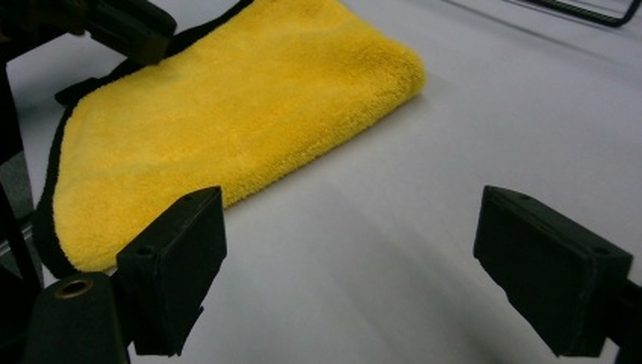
Going by depth from the camera, is point (417,21) the nearer one relative to point (356,126)? Answer yes or no.
No.

Along the viewing direction, how far away is point (389,131), in centimeters? A rough figure will do.
17

Who is nearer to the camera, point (589,311) or point (491,223)?
point (589,311)

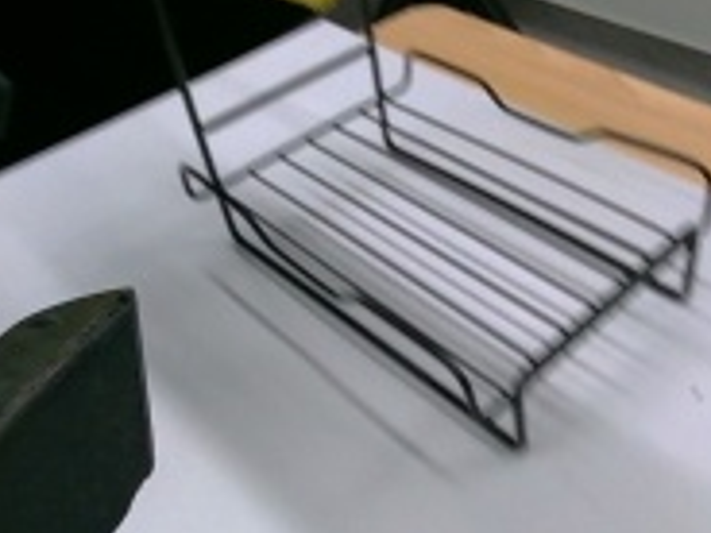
Going by depth from the camera, is point (156,484) the nearer one relative to point (709,56)? Answer yes or no.
Yes.

Along the viewing direction, how far away is point (569,129), in centimeters? A rough figure will do.
49

Who is nearer to the camera, point (121,187) or point (515,260)?
point (515,260)

